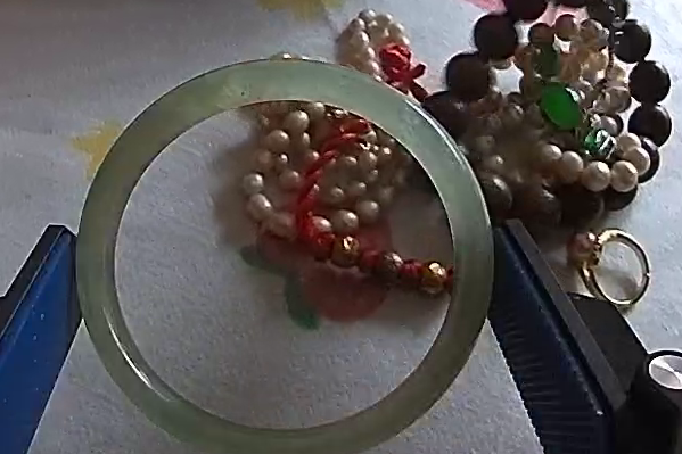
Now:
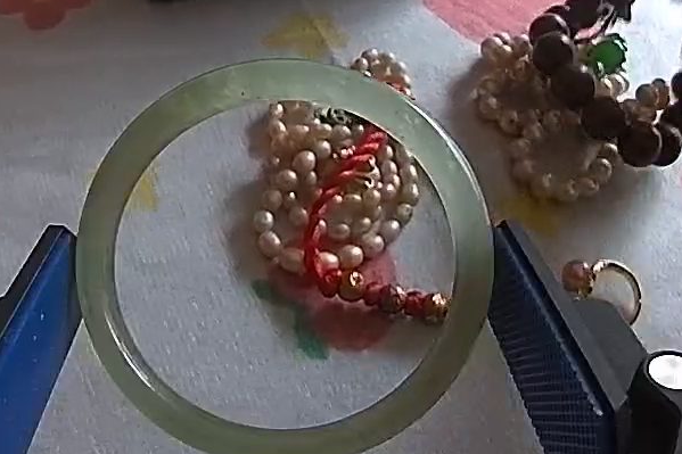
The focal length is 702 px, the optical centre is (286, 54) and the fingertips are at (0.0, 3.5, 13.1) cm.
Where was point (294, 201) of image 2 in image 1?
[286, 163]
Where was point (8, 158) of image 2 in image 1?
out of view
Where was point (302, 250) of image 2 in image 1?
[294, 213]
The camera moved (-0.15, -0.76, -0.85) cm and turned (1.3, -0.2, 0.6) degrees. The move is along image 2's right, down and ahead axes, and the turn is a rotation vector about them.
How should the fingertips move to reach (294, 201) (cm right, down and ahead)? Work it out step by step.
Match in image 1: (286, 163)
Lens distortion: too large to triangulate
Depth by eye ≈ 18.3 cm
Right of the camera = (x - centre x) × depth / focal length = (294 - 286) × 18.3 / 702 = 0.2 cm
Down from the camera = (y - centre y) × depth / focal length = (201 - 54) × 18.3 / 702 = 3.8 cm
From the fingertips = (right, down, depth) - fingertips = (0.2, 3.8, 18.3) - (0.0, 3.5, 13.1) = (0.2, 0.3, 5.2) cm
Between the fingers? no
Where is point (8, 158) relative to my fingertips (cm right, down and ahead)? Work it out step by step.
Match in image 1: out of view, so can't triangulate
Depth by eye ≈ 18.9 cm
Right of the camera ≈ -8.0 cm
Down from the camera ≈ 3.0 cm
From the fingertips = (right, down, depth) - fingertips = (-8.0, 3.0, 18.9) - (0.0, 3.5, 13.1) = (-8.0, -0.5, 5.8) cm
Between the fingers? no
